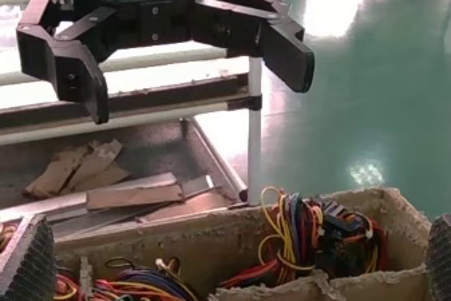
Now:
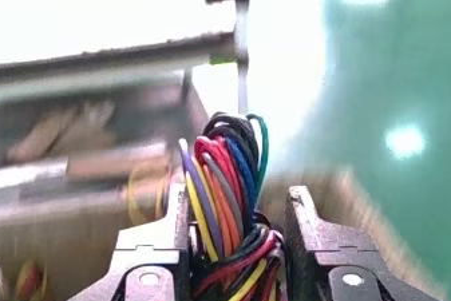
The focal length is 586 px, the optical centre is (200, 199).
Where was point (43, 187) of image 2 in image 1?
[65, 217]
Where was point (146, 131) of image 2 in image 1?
[152, 166]
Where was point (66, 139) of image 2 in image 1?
[79, 175]
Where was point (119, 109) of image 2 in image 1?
[125, 147]
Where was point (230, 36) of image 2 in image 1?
[244, 77]
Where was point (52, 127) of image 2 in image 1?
[66, 164]
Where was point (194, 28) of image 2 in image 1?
[213, 74]
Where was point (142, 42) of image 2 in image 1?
[169, 86]
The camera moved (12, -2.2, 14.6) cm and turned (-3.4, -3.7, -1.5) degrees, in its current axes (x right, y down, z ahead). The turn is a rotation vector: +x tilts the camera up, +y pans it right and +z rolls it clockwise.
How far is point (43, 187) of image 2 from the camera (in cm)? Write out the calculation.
Same point in image 1: (65, 217)
Lens distortion: small
Corrected for the turn = (65, 217) rotated by (3.4, 3.7, 1.5) degrees = (104, 179)
Disparity in x = 104 - 43 = 61 px
Pixels from centre = 104 - 200 = -96 px
Depth = (focal length * move right - pixels from centre * move ahead) / disparity = (586 * 12 - (-96) * 14.6) / 61 = (7032 - (-1401.6)) / 61 = 8433.6 / 61 = 138.3 cm
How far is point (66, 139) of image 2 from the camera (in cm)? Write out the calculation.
Same point in image 1: (79, 175)
Lens distortion: small
Corrected for the turn = (79, 175) rotated by (3.4, 3.7, 1.5) degrees = (119, 138)
Disparity in x = 119 - 66 = 53 px
Pixels from centre = 119 - 200 = -81 px
Depth = (focal length * move right - pixels from centre * move ahead) / disparity = (586 * 12 - (-81) * 14.6) / 53 = (7032 - (-1182.6)) / 53 = 8214.6 / 53 = 155.0 cm
